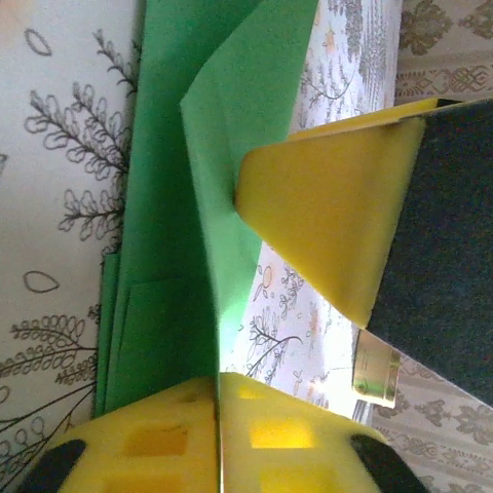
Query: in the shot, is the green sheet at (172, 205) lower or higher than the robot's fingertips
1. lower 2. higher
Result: 2
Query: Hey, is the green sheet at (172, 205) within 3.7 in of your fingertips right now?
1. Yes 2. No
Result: 1
